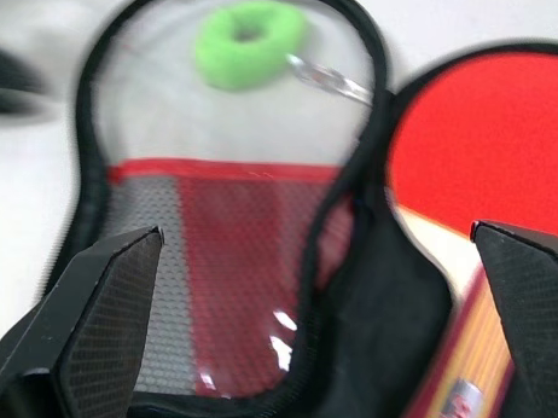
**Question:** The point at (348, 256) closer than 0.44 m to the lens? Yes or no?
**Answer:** Yes

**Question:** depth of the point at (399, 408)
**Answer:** The estimated depth of the point at (399, 408) from the camera is 0.184 m.

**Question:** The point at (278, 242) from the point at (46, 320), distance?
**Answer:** The direct distance between the point at (278, 242) and the point at (46, 320) works out to 0.161 m.

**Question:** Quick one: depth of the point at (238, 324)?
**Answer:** The point at (238, 324) appears at a camera distance of 0.206 m.

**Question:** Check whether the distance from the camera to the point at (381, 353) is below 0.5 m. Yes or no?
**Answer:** Yes

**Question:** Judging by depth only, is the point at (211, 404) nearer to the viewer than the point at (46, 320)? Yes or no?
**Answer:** No

